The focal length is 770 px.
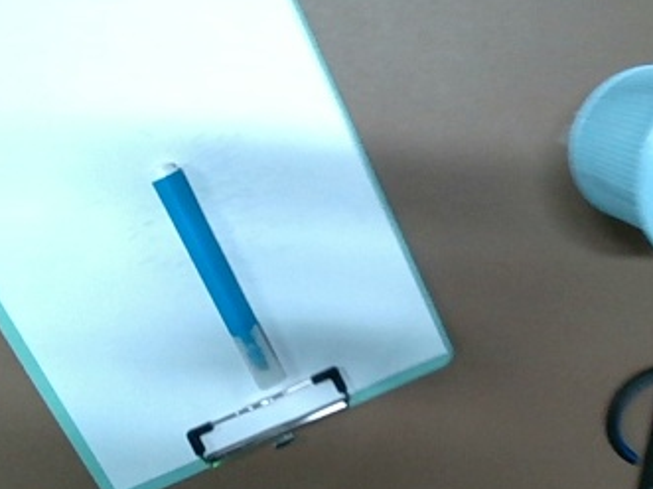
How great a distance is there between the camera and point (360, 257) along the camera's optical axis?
0.41 m

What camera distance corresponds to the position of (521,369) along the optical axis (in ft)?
1.42

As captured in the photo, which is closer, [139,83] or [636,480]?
[139,83]

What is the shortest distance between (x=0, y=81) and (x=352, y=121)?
0.589 ft

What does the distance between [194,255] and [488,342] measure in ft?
0.56

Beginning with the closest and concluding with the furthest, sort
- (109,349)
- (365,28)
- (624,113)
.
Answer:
(624,113), (365,28), (109,349)

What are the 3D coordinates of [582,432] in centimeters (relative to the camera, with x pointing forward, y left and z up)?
(44.1, -15.2, -11.1)

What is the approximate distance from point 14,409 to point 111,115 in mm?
178

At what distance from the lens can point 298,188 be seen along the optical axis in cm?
40.7

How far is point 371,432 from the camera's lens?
0.44m

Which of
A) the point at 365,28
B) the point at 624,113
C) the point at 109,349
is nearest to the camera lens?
the point at 624,113

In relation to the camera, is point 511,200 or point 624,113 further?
point 511,200

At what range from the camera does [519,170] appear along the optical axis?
1.340 ft

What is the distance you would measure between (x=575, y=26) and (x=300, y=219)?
0.17 metres

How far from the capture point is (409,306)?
0.42 meters

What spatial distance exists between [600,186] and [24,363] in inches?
12.66

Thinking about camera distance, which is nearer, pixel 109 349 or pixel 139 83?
pixel 139 83

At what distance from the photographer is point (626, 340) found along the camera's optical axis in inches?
16.88

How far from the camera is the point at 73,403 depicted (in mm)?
433

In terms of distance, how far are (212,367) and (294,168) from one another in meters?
0.12

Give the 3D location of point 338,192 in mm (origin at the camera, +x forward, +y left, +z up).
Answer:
(408, -7, 27)

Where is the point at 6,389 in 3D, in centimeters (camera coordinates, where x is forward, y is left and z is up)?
(43.2, 18.1, -8.3)

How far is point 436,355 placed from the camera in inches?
16.84
